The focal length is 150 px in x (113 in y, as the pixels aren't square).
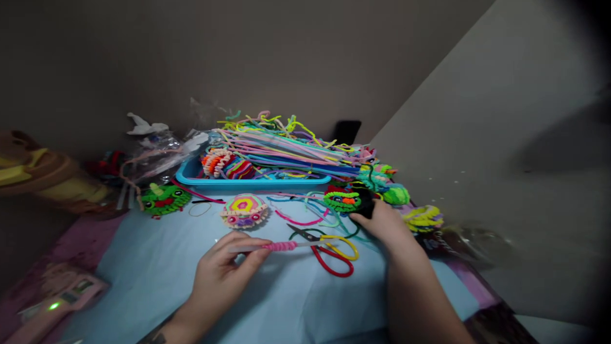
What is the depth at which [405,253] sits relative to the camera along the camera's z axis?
0.868 ft

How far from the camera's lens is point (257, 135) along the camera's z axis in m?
0.404

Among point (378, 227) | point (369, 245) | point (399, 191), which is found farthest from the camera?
point (399, 191)

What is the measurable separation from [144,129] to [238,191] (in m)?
0.344

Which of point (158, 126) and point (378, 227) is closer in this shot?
point (378, 227)

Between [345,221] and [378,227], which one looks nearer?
[378,227]

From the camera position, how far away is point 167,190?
0.286 m

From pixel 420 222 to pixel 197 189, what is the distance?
1.767ft

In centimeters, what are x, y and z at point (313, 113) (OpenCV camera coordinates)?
(5.1, -58.0, 116.8)

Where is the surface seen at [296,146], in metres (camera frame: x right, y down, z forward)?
(-0.027, -0.089, 0.405)

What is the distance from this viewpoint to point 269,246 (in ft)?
0.628

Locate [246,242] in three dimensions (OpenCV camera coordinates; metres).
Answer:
(-0.074, 0.117, 0.181)

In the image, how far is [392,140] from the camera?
55.2 cm

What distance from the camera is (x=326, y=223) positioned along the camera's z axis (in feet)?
1.192

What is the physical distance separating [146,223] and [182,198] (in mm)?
86

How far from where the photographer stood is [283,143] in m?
0.403

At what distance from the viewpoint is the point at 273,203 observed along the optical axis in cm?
37.3

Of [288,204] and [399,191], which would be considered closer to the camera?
[288,204]

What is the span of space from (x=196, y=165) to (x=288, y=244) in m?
0.335

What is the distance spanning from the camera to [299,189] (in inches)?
16.75

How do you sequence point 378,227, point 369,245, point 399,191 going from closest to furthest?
1. point 378,227
2. point 369,245
3. point 399,191

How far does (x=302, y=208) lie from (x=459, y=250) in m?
0.291

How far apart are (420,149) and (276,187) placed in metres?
0.459
